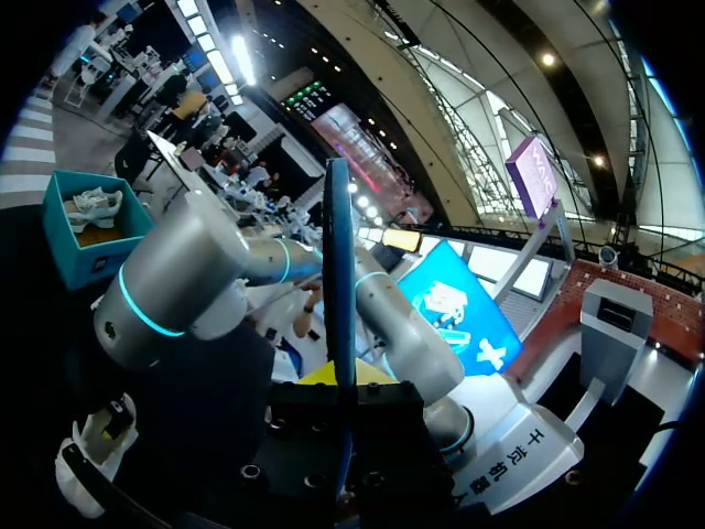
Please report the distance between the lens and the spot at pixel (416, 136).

~526.3 cm.

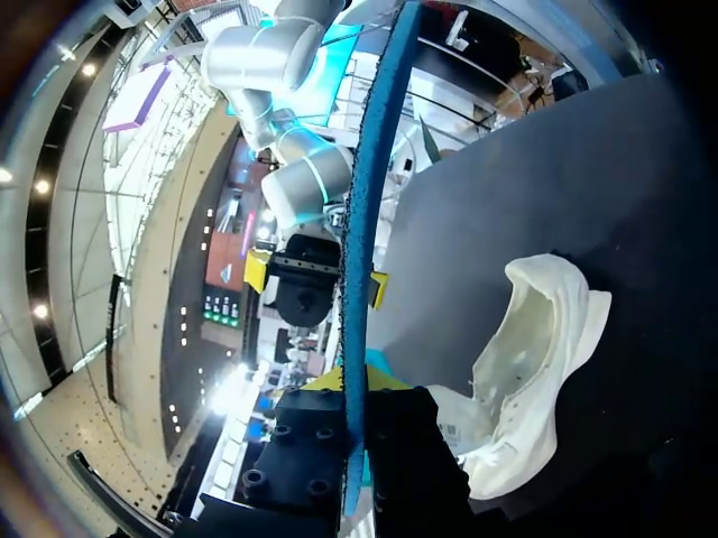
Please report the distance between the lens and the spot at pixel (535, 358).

~19.2 cm.

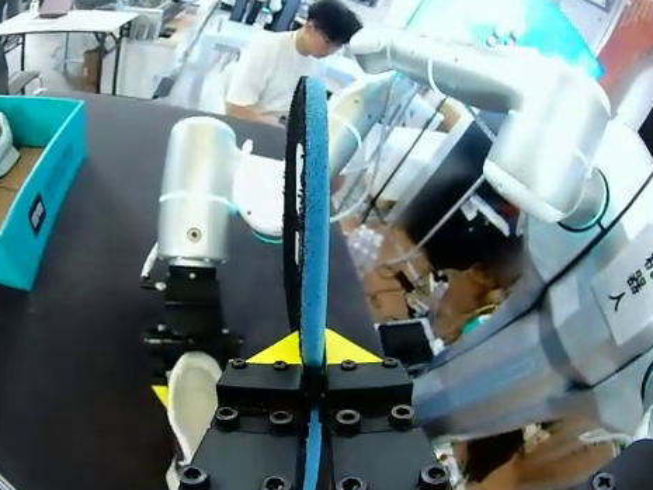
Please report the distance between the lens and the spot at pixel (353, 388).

~7.6 cm.

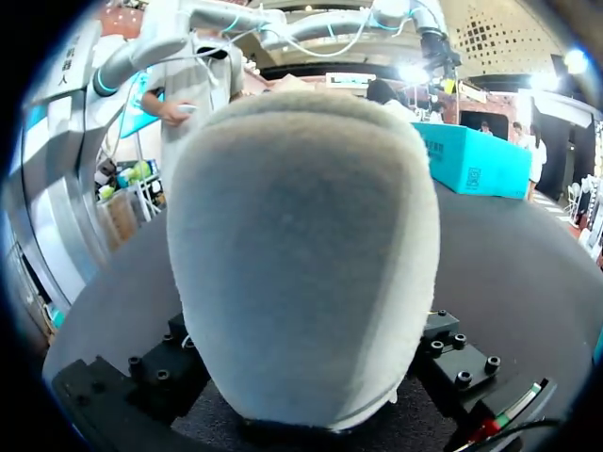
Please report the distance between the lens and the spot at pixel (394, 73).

~379.1 cm.

